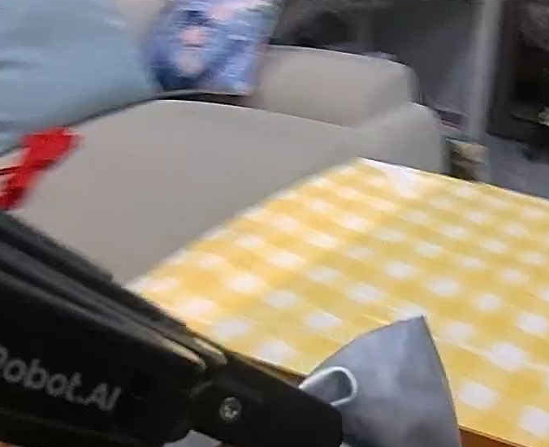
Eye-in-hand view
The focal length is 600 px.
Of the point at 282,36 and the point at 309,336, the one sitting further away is the point at 282,36.
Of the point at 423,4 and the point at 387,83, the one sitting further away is the point at 423,4.
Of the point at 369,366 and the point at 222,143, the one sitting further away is the point at 222,143.
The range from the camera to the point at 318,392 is 5.3 inches.
